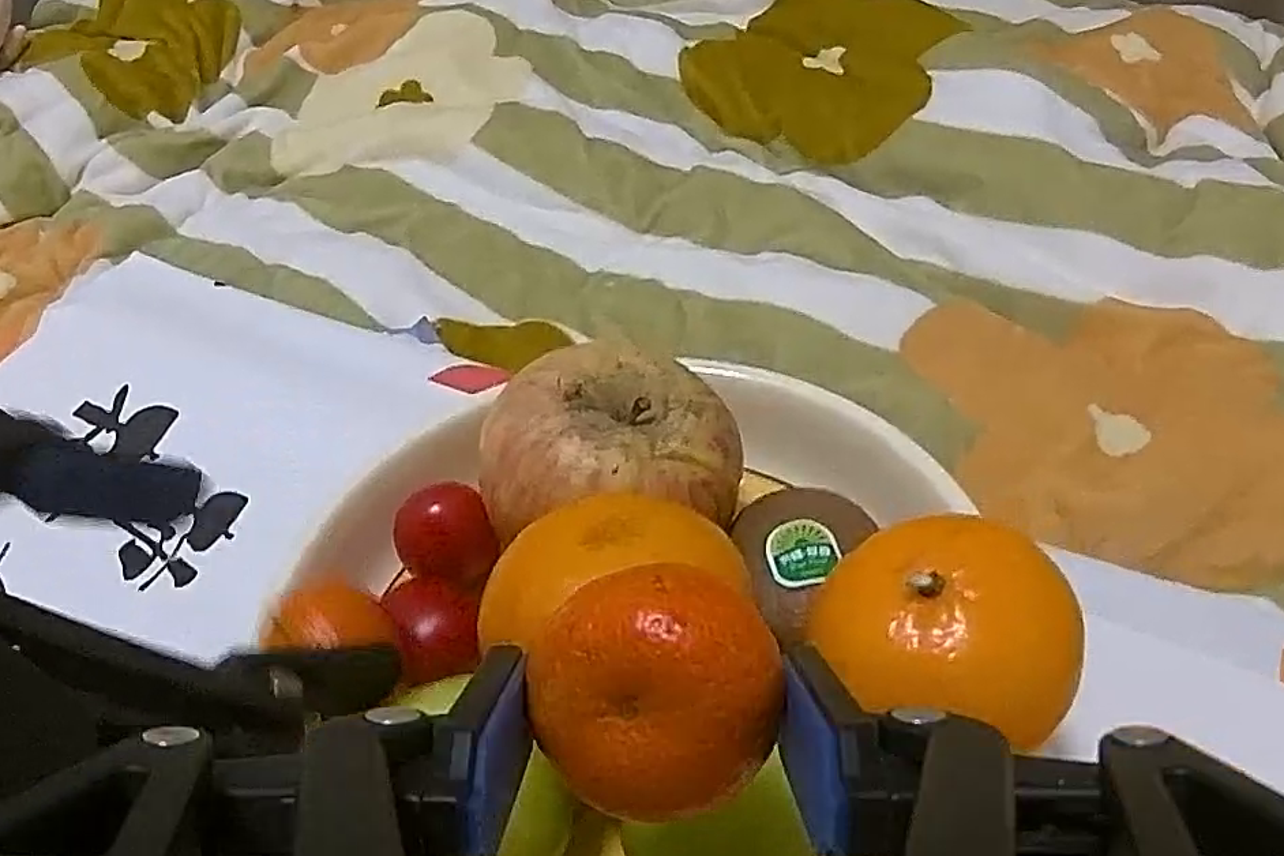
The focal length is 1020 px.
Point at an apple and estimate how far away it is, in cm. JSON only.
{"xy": [608, 436], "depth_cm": 25.6}
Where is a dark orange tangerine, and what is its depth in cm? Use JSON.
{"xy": [653, 694], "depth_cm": 12.5}
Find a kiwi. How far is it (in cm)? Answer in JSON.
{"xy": [800, 547], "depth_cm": 25.4}
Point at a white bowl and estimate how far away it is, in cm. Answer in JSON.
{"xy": [849, 423], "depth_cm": 29.9}
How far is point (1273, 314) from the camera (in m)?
0.587
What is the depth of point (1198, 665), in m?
0.264
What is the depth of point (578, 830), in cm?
24.3
